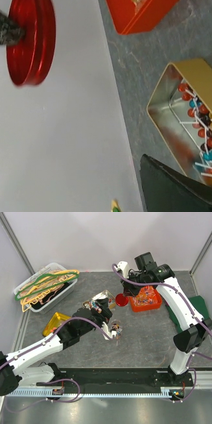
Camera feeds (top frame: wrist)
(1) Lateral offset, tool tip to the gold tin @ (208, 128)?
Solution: right 20.4 cm
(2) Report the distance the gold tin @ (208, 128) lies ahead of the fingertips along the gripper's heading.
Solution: approximately 15.3 cm
